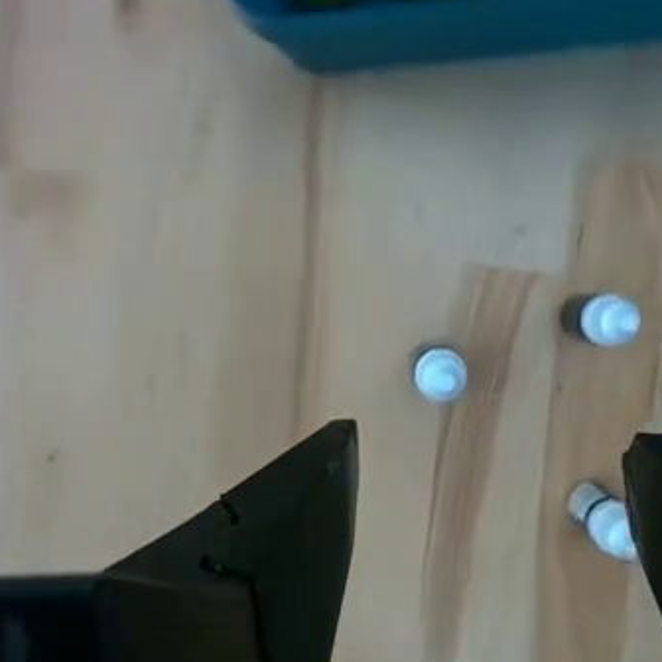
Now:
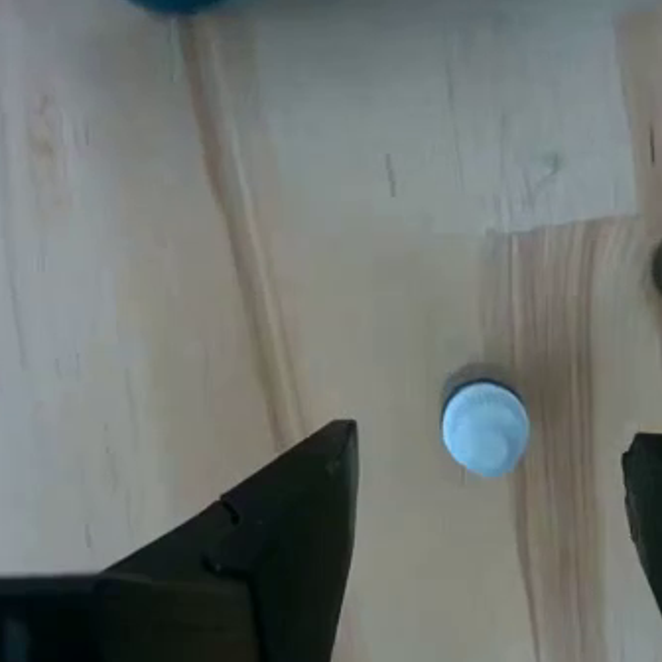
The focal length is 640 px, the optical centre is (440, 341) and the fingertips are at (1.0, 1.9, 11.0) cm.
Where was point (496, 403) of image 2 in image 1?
[453, 360]
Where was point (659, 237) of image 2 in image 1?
[568, 293]
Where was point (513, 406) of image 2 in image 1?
[462, 365]
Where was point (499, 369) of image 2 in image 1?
[456, 345]
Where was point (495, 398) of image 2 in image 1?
[453, 358]
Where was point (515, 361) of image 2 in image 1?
[465, 343]
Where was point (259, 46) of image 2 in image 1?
[354, 108]
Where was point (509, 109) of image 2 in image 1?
[502, 192]
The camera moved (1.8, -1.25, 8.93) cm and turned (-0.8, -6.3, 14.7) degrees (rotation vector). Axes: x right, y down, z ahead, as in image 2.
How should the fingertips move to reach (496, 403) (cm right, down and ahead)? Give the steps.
Match in image 1: (453, 360)
Lens distortion: small
Without the rotation = (453, 360) rotated by (0.8, 6.3, -14.7) degrees = (526, 338)
Disparity in y = 338 - 403 = -65 px
Pixels from centre = 338 - 341 = -3 px
Depth = (focal length · move down - pixels from centre · move ahead) / disparity = (640 · (-1.25) - (-3) · 8.93) / (-65) = (-800 - (-26.79)) / (-65) = -773.21 / (-65) = 11.9 cm
Right of the camera = (x - centre x) · depth / focal length = (496 - 440) · 11.9 / 640 = 1.0 cm
Down from the camera = (y - centre y) · depth / focal length = (403 - 341) · 11.9 / 640 = 1.2 cm
Offset = (right, down, depth) - fingertips = (1.0, 1.2, 11.9) - (1.0, 1.9, 11.0) = (0.0, -0.7, 0.9) cm
Is that point where the fingertips would close? maybe
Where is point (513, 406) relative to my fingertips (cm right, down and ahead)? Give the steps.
Match in image 1: (462, 365)
Lens distortion: small
Without the rotation = (462, 365) rotated by (0.8, 6.3, -14.7) degrees = (537, 341)
Disparity in y = 341 - 406 = -65 px
Pixels from centre = 341 - 341 = 0 px
Depth = (focal length · move down - pixels from centre · move ahead) / disparity = (640 · (-1.25) - 0 · 8.93) / (-65) = (-800 - 0) / (-65) = -800 / (-65) = 12.3 cm
Right of the camera = (x - centre x) · depth / focal length = (513 - 440) · 12.3 / 640 = 1.4 cm
Down from the camera = (y - centre y) · depth / focal length = (406 - 341) · 12.3 / 640 = 1.2 cm
Offset = (right, down, depth) - fingertips = (1.4, 1.2, 12.3) - (1.0, 1.9, 11.0) = (0.4, -0.7, 1.3) cm
Is that point where the fingertips would close? maybe
